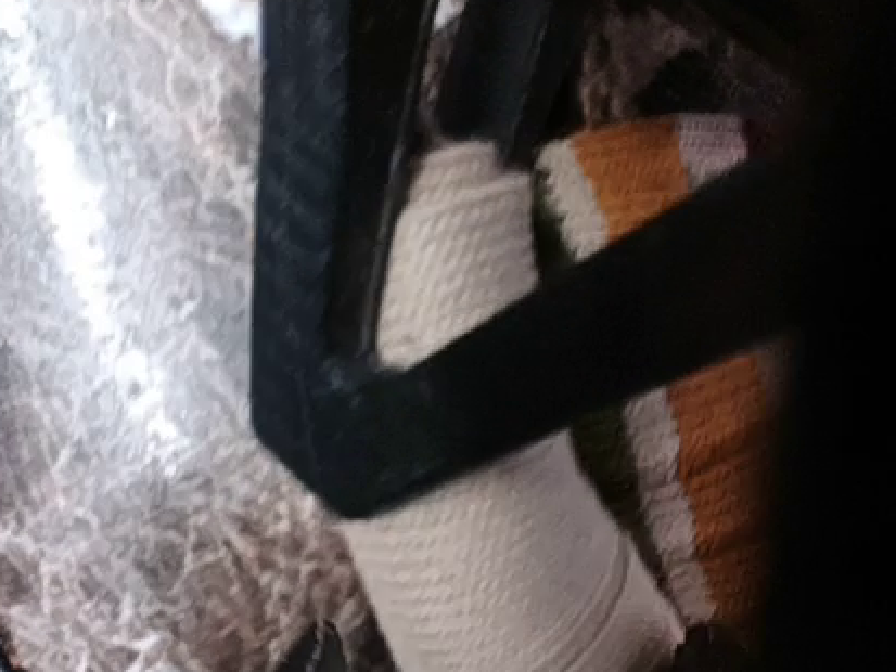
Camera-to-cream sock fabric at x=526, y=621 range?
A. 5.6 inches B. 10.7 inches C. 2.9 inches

C. 2.9 inches

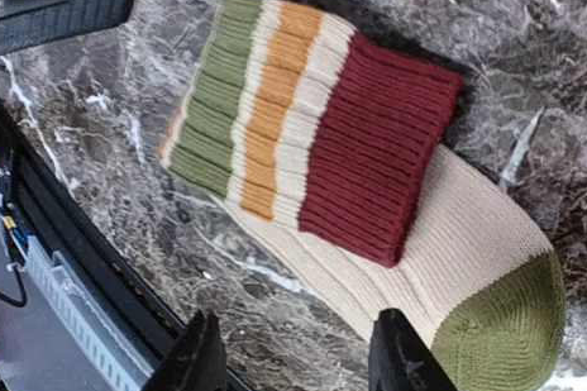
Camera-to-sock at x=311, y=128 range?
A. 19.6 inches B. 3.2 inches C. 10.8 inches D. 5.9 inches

D. 5.9 inches

